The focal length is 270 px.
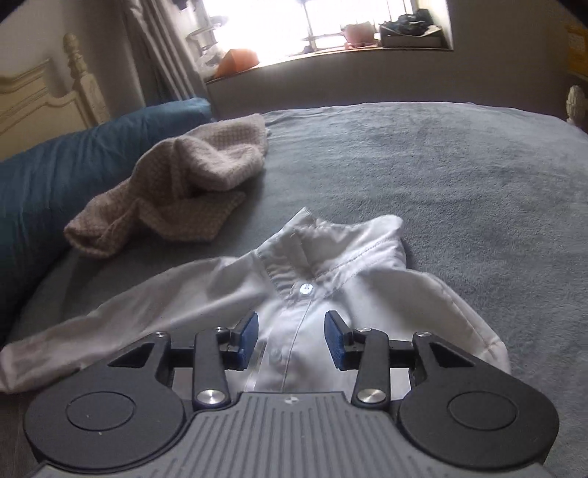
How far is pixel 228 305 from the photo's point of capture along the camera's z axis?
253mm

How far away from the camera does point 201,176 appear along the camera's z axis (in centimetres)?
38.8

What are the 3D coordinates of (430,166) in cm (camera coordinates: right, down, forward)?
(21.9, -13.6, 37.8)

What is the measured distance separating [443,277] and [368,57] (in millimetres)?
1301

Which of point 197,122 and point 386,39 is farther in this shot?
point 386,39

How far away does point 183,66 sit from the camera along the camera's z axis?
1.164 m

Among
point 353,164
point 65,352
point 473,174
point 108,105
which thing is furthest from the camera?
point 108,105

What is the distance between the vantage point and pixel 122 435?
38 millimetres

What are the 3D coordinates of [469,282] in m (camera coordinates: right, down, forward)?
(0.169, 0.029, 0.220)

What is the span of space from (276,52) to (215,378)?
2.234 m

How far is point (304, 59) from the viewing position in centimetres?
115.6

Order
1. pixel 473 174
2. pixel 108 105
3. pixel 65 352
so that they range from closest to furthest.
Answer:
pixel 65 352 → pixel 473 174 → pixel 108 105

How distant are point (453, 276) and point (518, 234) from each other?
0.391ft

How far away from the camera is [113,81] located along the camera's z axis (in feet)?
3.328

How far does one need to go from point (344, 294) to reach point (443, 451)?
0.616ft

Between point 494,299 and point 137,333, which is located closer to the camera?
point 494,299

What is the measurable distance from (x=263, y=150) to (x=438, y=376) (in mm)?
548

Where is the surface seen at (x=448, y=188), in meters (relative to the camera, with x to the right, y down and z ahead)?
(0.215, -0.087, 0.326)

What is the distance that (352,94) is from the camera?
1.207m

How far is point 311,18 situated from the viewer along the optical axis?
144.3 cm

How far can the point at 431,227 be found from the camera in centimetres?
28.4

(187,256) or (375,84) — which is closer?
(187,256)

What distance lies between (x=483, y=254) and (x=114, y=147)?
0.801 meters
